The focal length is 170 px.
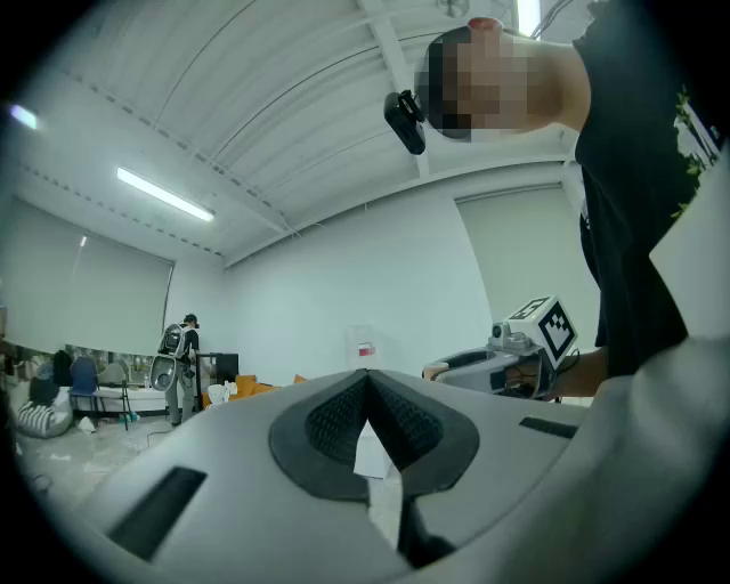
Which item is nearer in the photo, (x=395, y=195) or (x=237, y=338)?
(x=395, y=195)

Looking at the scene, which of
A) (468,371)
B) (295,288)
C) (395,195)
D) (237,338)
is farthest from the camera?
(237,338)

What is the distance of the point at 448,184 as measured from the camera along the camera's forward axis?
1711 mm

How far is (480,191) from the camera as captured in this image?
1.599m

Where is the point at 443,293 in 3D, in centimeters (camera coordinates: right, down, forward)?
(73.0, 3.7, 154.4)

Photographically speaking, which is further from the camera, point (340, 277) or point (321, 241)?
point (321, 241)

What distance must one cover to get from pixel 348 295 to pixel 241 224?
2.181 m

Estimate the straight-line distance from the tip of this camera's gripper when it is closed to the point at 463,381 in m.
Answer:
0.112

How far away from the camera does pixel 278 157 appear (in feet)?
4.764

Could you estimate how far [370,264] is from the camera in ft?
6.333

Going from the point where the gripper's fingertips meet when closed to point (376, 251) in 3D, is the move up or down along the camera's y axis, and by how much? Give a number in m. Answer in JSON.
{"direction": "up", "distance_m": 0.494}

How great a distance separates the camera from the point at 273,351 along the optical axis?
87.96 inches

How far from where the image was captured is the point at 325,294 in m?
2.077

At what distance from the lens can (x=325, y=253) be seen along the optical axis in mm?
2240

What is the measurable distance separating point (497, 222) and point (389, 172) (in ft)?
4.474

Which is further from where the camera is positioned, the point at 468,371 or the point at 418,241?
the point at 418,241

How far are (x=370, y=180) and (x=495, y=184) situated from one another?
149.0 cm

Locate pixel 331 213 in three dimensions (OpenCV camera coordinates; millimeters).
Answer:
(-467, -1021, 2163)

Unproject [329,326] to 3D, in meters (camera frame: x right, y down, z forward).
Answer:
(-0.434, 0.434, 1.954)

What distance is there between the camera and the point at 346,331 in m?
1.571

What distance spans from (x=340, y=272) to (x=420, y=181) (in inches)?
56.01

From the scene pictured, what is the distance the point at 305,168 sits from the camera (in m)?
1.649

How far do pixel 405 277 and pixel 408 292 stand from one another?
161 millimetres

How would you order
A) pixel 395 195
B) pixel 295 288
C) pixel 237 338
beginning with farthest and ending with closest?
pixel 237 338
pixel 295 288
pixel 395 195

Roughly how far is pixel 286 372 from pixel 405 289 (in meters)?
1.872

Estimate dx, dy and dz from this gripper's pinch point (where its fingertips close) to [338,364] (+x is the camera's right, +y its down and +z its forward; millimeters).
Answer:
(-318, 775, 1685)

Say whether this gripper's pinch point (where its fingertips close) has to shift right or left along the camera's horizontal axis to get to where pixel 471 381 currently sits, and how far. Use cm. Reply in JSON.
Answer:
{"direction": "right", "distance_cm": 10.2}
